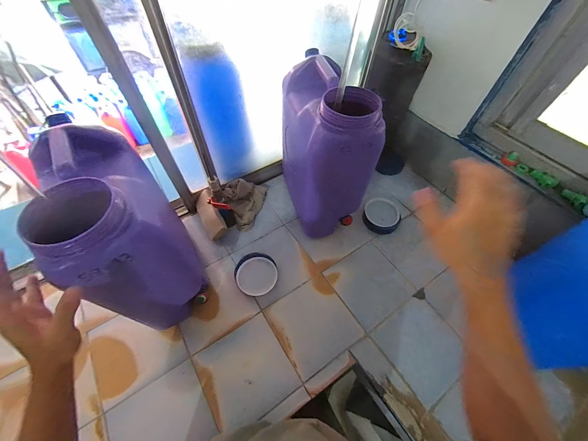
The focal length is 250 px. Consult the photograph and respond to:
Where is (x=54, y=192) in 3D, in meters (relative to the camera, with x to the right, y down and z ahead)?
(-0.343, -0.040, 0.359)

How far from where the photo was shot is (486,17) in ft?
2.018

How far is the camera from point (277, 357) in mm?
620

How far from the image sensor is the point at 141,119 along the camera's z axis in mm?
596

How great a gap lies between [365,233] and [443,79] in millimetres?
518

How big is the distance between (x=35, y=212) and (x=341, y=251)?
679 millimetres

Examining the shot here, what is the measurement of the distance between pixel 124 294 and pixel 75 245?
0.142m

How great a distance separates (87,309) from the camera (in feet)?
2.123

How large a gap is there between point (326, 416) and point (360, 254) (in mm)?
940

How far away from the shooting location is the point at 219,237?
78.0 centimetres

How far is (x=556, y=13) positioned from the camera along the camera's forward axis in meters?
0.542

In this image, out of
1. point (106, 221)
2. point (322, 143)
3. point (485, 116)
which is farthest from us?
point (485, 116)

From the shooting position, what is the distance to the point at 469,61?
0.683 metres

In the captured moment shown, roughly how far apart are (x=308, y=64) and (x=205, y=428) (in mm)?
852

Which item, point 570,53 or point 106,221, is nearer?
point 106,221

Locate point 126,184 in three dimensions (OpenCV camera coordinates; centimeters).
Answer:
(-28.3, -6.1, 42.4)

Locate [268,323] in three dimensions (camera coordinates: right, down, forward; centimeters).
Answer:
(-6.6, 27.3, 66.2)

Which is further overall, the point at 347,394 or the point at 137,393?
the point at 347,394

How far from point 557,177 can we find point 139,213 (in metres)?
0.984

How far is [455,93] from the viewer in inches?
29.39

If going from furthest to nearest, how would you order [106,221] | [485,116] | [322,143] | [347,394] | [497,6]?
[347,394], [485,116], [497,6], [322,143], [106,221]

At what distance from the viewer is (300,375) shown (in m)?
0.601

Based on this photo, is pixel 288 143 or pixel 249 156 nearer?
pixel 288 143
